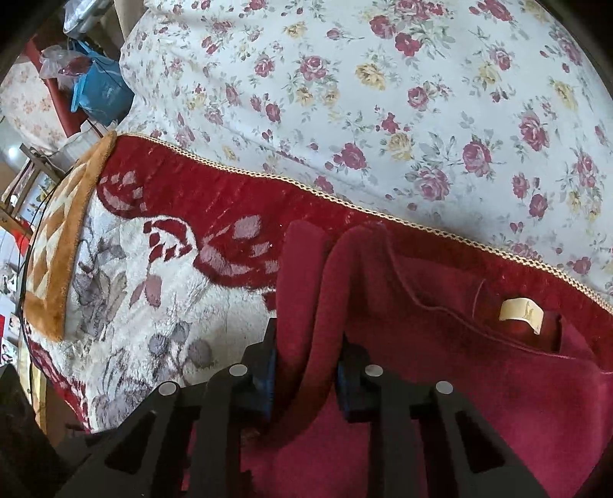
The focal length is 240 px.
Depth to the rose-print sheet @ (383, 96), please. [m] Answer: Approx. 0.145 m
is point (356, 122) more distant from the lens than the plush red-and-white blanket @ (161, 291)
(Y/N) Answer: N
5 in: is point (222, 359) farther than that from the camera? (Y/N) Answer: Y
